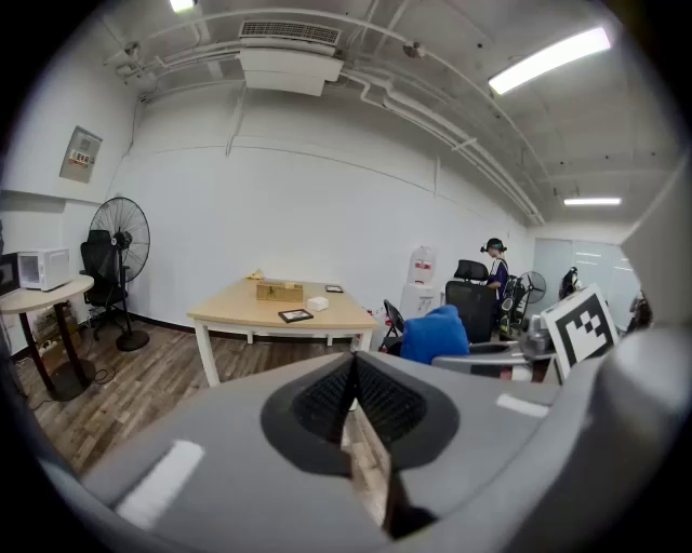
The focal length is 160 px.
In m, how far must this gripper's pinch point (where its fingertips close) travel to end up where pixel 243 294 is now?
1.12

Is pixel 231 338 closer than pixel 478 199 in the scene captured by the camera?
Yes

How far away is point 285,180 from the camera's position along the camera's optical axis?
58.23 inches

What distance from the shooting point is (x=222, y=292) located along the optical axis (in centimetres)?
91.5

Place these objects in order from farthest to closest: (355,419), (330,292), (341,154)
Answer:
(341,154) → (330,292) → (355,419)

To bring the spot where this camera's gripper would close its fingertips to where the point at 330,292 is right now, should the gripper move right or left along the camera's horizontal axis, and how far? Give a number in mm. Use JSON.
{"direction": "left", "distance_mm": 167}

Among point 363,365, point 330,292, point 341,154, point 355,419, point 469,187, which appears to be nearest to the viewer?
point 363,365

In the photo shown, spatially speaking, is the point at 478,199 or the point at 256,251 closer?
the point at 256,251

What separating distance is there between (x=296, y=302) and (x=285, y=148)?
1.63 m

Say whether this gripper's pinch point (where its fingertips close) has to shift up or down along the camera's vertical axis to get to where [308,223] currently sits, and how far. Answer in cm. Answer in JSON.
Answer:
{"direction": "up", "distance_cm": 60.4}

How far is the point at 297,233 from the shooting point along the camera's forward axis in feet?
5.25

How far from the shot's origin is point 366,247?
184.5 cm

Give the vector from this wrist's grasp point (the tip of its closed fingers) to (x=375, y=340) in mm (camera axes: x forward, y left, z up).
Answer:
(1491, -269, -613)

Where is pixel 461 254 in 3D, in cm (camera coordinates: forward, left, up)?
(237.8, -185.5, 36.1)

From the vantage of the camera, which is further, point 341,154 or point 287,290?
point 341,154

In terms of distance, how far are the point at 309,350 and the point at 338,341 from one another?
385 mm

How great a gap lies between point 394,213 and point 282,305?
5.432 feet

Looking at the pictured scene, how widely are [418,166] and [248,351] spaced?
308.2 centimetres

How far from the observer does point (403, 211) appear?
1930 millimetres

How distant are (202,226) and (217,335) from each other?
1191 millimetres

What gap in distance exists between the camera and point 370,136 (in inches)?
65.13

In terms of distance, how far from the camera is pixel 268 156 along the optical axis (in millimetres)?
1378

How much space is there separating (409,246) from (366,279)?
726 mm

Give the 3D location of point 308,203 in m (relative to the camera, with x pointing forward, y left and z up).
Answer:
(1.585, 0.415, 0.755)

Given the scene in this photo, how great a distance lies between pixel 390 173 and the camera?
180.7 cm

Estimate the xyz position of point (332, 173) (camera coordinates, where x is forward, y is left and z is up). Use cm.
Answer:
(160.5, 17.8, 112.5)

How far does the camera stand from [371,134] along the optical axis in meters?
1.66
